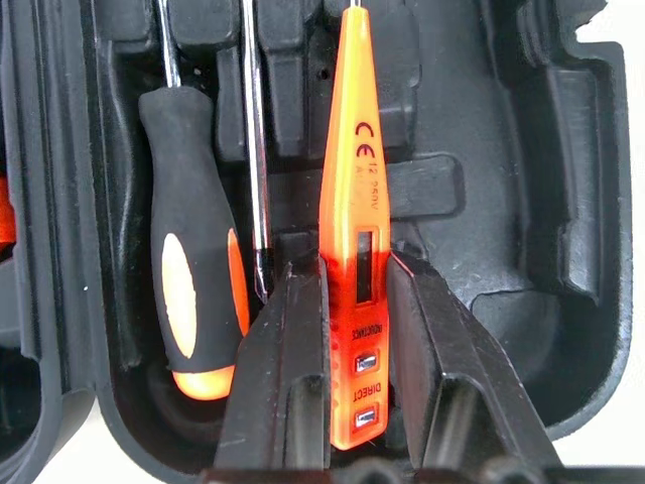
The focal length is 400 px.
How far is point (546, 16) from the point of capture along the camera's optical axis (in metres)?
0.107

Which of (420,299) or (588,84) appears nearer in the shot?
(420,299)

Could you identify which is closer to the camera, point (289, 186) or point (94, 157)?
point (94, 157)

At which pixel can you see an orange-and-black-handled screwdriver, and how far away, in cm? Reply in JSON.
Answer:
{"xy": [191, 293], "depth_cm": 10.1}

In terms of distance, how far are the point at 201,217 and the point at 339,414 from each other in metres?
0.060

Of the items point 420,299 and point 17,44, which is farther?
point 17,44

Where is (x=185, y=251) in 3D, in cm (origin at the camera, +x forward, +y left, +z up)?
(10.1, 3.5, -0.2)

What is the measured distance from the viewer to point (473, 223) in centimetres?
12.5

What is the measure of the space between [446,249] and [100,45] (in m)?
0.114

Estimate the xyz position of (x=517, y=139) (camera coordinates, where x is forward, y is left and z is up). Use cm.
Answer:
(12.3, -6.0, 3.2)

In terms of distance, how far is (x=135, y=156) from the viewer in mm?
106

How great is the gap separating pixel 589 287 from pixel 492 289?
0.026 meters

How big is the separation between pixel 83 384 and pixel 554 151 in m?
0.142

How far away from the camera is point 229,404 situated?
0.057 metres

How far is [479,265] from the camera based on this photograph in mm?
125

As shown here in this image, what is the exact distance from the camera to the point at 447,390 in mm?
61

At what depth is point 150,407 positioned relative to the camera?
10.7cm

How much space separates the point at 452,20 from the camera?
0.124 meters
